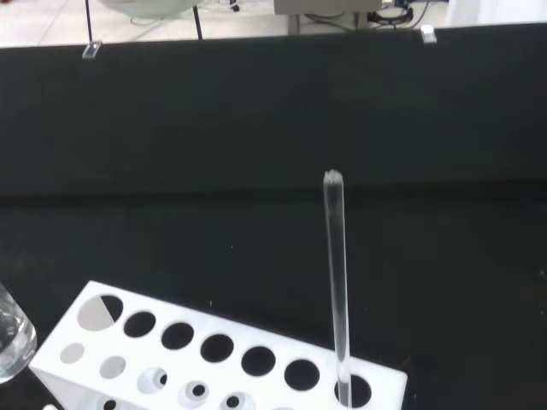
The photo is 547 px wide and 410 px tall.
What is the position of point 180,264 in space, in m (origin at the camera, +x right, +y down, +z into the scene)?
(-0.090, 0.056, 0.496)

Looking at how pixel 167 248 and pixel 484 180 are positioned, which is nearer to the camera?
pixel 167 248

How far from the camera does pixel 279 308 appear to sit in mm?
454

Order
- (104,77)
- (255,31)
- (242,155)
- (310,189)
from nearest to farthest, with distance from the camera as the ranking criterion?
(310,189), (242,155), (104,77), (255,31)

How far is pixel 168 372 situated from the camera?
12.81 inches

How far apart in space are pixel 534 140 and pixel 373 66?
23.4 centimetres

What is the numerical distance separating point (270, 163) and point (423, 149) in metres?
0.174

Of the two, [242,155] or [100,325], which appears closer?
[100,325]

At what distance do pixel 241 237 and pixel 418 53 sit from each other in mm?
402

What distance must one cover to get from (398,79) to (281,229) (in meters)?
0.303

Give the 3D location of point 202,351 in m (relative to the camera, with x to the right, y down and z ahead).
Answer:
(-0.048, 0.095, 0.340)

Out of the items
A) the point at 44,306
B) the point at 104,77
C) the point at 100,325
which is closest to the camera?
the point at 100,325

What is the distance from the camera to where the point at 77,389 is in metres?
0.365

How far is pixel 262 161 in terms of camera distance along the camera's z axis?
0.593 m

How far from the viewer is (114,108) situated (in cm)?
68.3

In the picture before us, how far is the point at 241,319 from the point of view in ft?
1.474

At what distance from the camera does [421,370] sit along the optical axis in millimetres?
408

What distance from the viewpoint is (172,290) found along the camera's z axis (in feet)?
1.558

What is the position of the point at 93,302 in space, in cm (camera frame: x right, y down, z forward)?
(-13.0, 7.0, 37.6)

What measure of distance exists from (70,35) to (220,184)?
85.14 inches

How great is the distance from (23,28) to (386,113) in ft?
7.788

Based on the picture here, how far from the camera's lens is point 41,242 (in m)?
0.526

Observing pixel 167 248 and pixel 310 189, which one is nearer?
pixel 167 248
